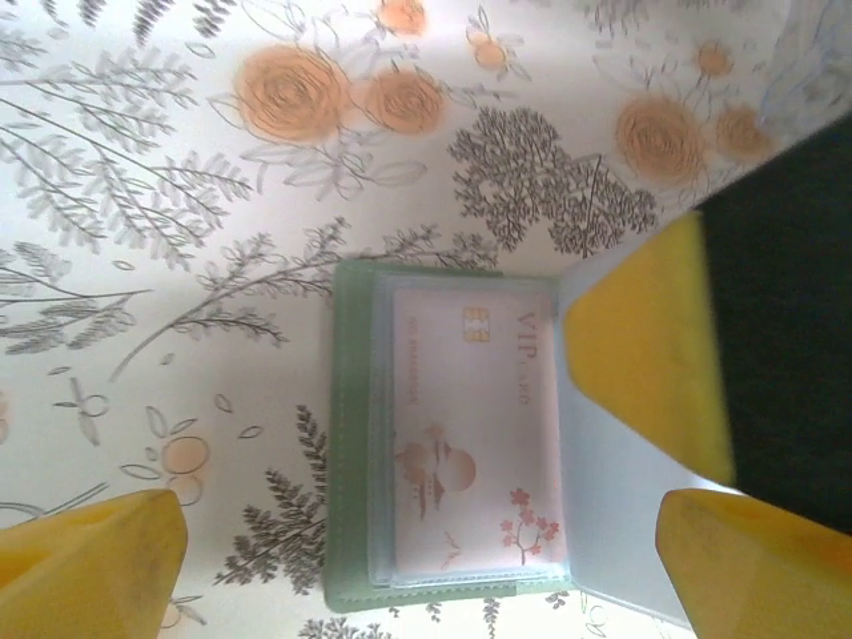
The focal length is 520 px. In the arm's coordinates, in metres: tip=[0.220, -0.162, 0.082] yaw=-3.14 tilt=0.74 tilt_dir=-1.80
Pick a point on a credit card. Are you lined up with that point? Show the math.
Credit card: at (466, 413)
Where the gripper would land, going straight down: (394, 490)
Offset right in the image ≈ 0.022 m
Offset up in the image ≈ 0.023 m
Image right, in the arm's axes = (cos(yaw), sin(yaw)) = (cos(-3.14), sin(-3.14)) = (-1.000, -0.002)
Image up, in the arm's axes = (-sin(yaw), cos(yaw)) = (0.002, -1.000)
Move = offset right × image right + offset up × image up = 0.022 × (-1.000, -0.002) + 0.023 × (0.002, -1.000) = (-0.022, -0.023) m
New position = tip + move = (0.220, -0.162) + (-0.022, -0.023) = (0.198, -0.185) m
Distance to move = √((-0.022)² + (-0.023)²) = 0.032 m
Lined up (within 0.02 m)? 0.032 ≥ 0.02, so no
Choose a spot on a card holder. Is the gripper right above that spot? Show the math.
Card holder: at (353, 439)
Where the gripper would land, going straight down: (394, 490)
Offset right in the image ≈ -0.013 m
Offset up in the image ≈ 0.015 m
Image right, in the arm's axes = (cos(yaw), sin(yaw)) = (cos(-3.14), sin(-3.14)) = (-1.000, -0.002)
Image up, in the arm's axes = (-sin(yaw), cos(yaw)) = (0.002, -1.000)
Move = offset right × image right + offset up × image up = -0.013 × (-1.000, -0.002) + 0.015 × (0.002, -1.000) = (0.013, -0.015) m
New position = tip + move = (0.220, -0.162) + (0.013, -0.015) = (0.233, -0.177) m
Distance to move = √(0.013² + (-0.015)²) = 0.01985 m
Lined up (within 0.02 m)? 0.01985 < 0.02, so yes
